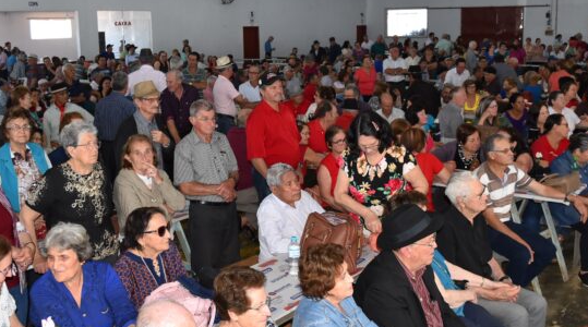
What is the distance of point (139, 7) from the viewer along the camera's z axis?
19.7 metres

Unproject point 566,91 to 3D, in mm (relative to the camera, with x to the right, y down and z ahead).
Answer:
(3342, -892, 8900)

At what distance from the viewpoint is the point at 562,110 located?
8.10 m

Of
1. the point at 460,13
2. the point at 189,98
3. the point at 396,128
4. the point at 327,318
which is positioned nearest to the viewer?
the point at 327,318

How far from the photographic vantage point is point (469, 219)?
4.40 metres

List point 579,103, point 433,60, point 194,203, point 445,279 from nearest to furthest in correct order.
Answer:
point 445,279 → point 194,203 → point 579,103 → point 433,60

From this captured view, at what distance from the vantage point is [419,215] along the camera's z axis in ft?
11.2

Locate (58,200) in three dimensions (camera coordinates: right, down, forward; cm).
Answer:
(-127, 20, 386)

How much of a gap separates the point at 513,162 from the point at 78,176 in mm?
3368

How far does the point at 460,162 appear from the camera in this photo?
639 centimetres

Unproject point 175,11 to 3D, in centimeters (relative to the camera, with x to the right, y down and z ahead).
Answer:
(-348, -446, 2086)

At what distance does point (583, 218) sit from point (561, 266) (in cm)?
43

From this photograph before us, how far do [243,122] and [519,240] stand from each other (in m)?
4.40

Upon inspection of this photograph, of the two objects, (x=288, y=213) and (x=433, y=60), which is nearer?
(x=288, y=213)

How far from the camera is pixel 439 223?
11.5 ft

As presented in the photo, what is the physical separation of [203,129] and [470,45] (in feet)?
44.2

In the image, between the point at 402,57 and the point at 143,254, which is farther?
the point at 402,57

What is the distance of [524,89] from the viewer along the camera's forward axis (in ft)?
35.1

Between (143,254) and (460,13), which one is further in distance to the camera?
(460,13)

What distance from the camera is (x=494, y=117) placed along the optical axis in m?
7.78

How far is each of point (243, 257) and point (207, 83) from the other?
528 centimetres

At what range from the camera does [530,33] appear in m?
25.5

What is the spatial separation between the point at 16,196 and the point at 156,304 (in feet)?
7.50
